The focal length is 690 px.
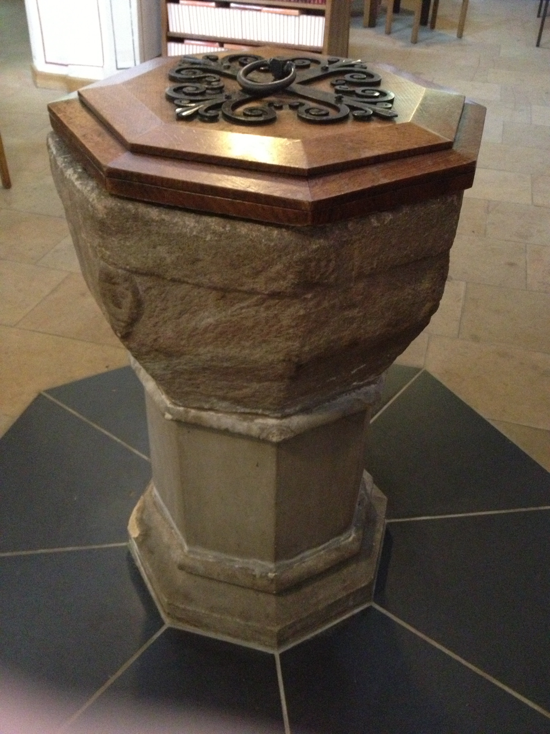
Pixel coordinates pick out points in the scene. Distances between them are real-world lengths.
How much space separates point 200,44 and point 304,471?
3592 mm

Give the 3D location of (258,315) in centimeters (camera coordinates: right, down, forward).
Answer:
(-3, -8, 106)

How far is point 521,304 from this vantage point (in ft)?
9.10

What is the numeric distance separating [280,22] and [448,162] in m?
3.43

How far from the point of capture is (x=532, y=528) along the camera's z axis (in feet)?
5.98

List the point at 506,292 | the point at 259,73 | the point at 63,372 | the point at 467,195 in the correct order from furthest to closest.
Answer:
the point at 467,195 > the point at 506,292 > the point at 63,372 > the point at 259,73

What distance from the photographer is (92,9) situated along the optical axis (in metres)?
4.32

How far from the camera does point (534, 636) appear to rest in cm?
157

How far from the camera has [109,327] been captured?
8.53 feet

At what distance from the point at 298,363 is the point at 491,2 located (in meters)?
8.20

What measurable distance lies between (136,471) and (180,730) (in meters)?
0.76

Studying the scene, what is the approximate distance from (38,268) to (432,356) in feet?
5.43

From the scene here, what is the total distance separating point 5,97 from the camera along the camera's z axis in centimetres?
462

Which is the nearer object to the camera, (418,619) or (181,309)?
(181,309)

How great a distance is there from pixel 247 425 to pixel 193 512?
0.33 meters

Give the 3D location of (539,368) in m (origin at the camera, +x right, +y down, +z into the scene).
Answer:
(0.93, 0.01, 2.44)

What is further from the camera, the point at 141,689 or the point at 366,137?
the point at 141,689

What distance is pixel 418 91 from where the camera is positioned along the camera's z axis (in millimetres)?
1297

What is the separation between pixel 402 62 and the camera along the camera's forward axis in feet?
18.4

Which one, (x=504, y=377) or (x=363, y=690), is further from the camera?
(x=504, y=377)

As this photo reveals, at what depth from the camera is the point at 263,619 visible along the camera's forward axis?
4.98 feet

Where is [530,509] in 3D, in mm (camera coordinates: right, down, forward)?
(692, 386, 1879)

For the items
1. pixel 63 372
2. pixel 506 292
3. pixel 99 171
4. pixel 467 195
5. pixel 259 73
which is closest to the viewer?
pixel 99 171
